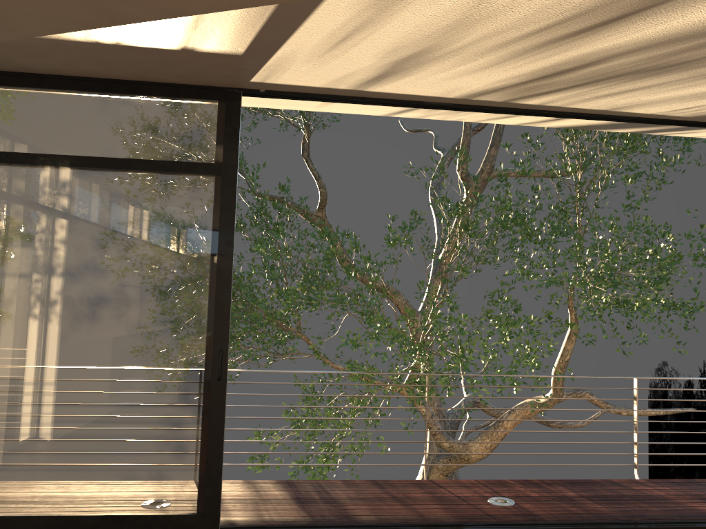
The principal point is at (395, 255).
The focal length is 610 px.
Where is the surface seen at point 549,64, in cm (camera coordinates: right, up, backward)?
(66, 82, -261)

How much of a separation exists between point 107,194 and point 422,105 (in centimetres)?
188

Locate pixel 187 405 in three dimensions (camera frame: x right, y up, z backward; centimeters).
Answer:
(-114, -82, -335)

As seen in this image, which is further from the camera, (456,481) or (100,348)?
(456,481)

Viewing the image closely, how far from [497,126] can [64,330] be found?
9.86 meters

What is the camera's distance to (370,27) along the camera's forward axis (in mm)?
2219

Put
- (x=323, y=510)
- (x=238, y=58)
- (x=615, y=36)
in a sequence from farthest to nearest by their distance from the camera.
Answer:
(x=323, y=510) → (x=238, y=58) → (x=615, y=36)

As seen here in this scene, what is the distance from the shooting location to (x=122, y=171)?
3.41 meters

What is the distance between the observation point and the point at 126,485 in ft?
10.8

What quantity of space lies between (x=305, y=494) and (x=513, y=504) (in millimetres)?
1362

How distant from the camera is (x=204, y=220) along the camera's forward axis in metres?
3.44

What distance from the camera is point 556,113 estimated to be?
3.74 m

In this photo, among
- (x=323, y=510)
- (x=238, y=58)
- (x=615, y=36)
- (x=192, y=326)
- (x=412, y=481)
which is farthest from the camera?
(x=412, y=481)

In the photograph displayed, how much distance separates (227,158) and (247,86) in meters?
0.42

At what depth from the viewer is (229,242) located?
3.44 meters

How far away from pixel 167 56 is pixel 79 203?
3.54ft

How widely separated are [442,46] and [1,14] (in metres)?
1.74

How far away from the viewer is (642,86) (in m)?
2.94

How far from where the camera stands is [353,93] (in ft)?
11.4

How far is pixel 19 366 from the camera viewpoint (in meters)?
3.26

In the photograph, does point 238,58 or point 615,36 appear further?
point 238,58

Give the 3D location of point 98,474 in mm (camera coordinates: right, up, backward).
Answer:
(-1592, -1175, -3268)

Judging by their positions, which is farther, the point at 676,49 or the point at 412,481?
the point at 412,481
